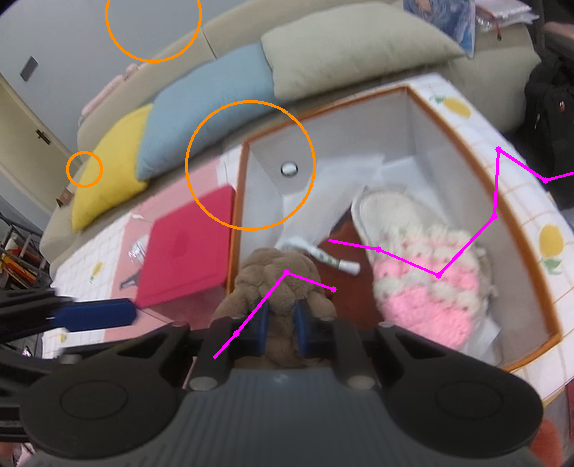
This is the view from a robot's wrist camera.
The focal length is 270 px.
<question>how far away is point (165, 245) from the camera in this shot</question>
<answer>262 mm</answer>
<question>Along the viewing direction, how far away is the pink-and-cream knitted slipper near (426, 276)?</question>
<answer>155 mm</answer>
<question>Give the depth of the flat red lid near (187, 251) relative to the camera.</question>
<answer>241 mm</answer>
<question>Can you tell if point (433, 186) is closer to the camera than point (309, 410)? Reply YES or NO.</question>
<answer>NO</answer>
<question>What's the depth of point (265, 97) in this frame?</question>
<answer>526 mm</answer>
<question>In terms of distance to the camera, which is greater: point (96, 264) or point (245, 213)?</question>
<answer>point (96, 264)</answer>
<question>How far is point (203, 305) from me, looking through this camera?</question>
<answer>250 mm</answer>
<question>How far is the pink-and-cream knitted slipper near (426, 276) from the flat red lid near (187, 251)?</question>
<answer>202 mm</answer>
